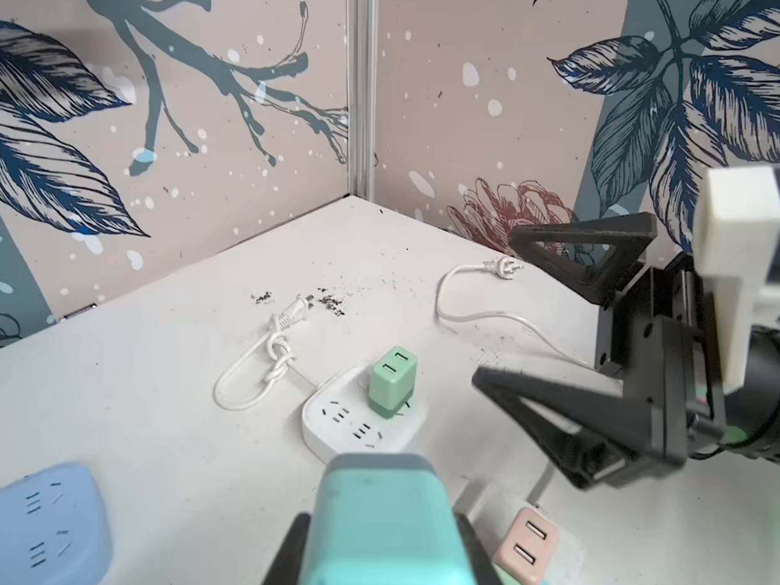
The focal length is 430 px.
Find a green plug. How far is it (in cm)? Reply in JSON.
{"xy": [392, 377], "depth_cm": 36.0}
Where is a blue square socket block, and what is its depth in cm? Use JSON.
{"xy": [17, 556], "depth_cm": 28.0}
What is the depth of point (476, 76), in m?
0.658
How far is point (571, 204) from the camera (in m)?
0.652
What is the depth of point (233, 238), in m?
0.718
